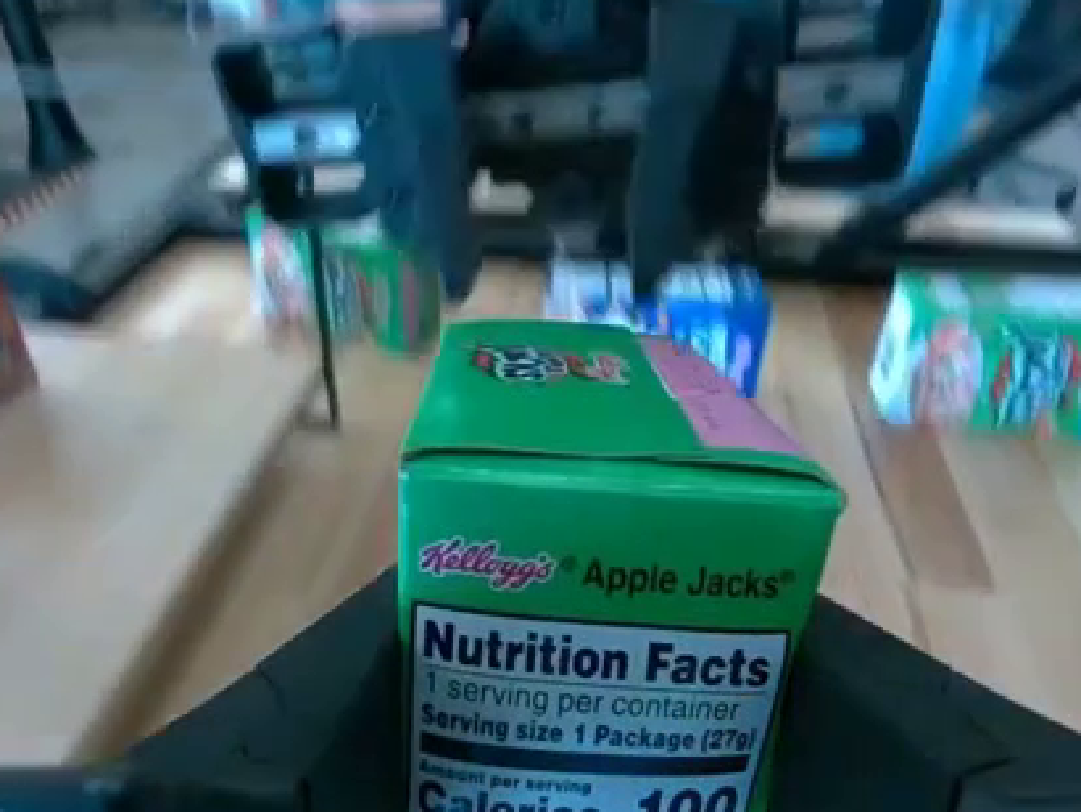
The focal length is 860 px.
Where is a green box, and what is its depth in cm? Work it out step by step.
Pixel: (1011, 349)
Opposite edges: (1006, 429), (1015, 274)
Apparent size = sqrt((1015 - 1006)**2 + (429 - 274)**2) = 155 px
Real size ~ 8.5 cm
Depth = focal length * real size / apparent size = 860 * 8.5 / 155 = 47.2 cm
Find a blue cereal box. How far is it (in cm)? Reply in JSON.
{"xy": [710, 315], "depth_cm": 45.2}
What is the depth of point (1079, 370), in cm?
44.9
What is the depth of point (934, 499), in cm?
43.1
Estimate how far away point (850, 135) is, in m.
0.225
